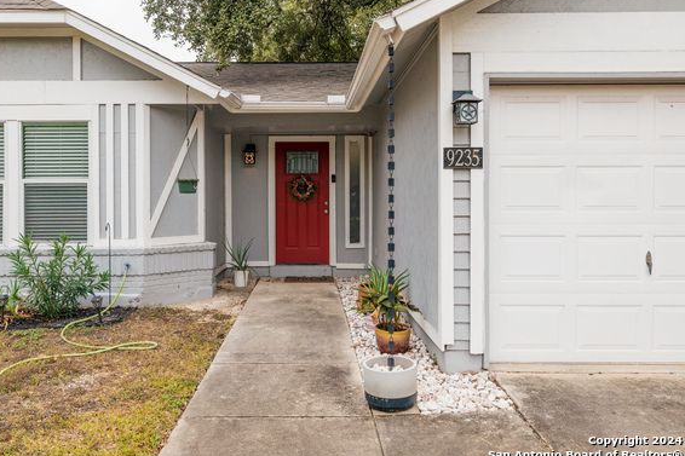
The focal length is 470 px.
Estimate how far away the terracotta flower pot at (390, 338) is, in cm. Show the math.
Endpoints: (375, 338), (410, 338)
Physical size: about 27.8 cm
Apparent size = 410 - 375 = 35 px
Distance from the camera = focal length * physical size / apparent size = 470 * 27.8 / 35 = 373.3 cm
